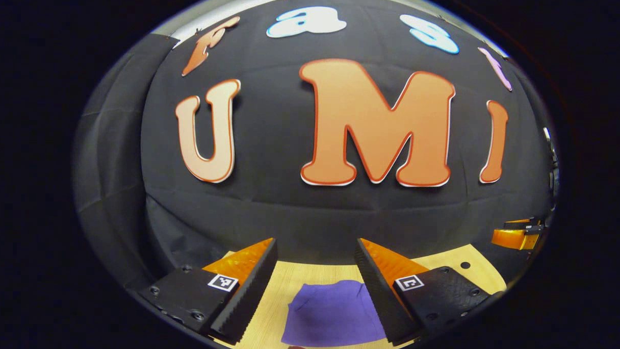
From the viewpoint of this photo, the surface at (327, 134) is 14 inches away.
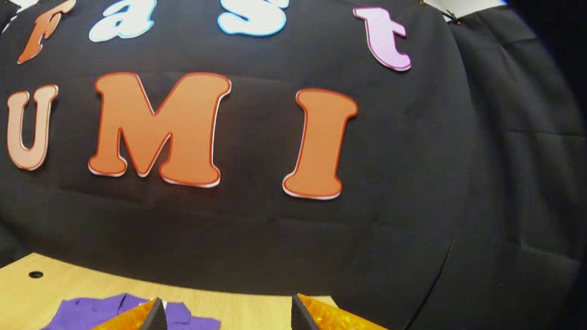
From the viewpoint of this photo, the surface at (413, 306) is 31 inches away.
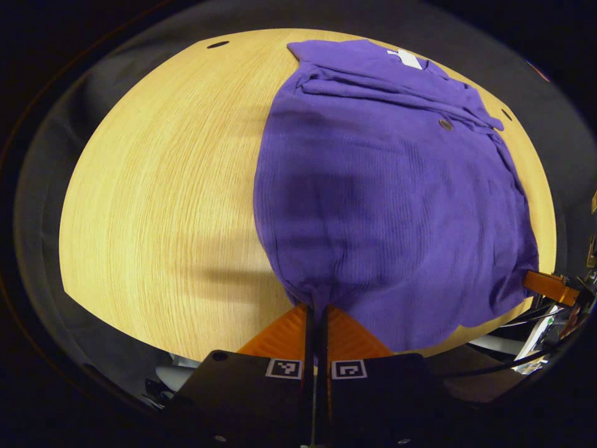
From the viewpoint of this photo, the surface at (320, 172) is 7 inches away.
